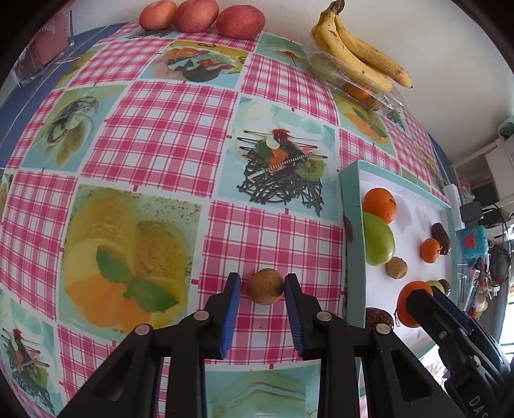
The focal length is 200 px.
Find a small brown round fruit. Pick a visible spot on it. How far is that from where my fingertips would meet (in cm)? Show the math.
Where the fingertips would meet: pixel (259, 277), depth ~ 13.1 cm
Small brown round fruit: pixel (265, 286), depth ~ 11.7 cm
Forward = object depth - fingertip depth = 11.7 - 13.1 = -1.4 cm
Right of the fingertips ~ 0.3 cm
Down from the fingertips ~ 0.2 cm
Straight-line distance = sqrt(forward**2 + right**2 + down**2) = sqrt((-1.4)**2 + 0.3**2 + 0.2**2) = 1.4 cm
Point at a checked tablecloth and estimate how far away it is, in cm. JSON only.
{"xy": [154, 135], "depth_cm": 13.8}
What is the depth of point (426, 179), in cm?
26.3
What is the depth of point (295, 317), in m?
0.082
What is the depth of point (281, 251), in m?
0.151
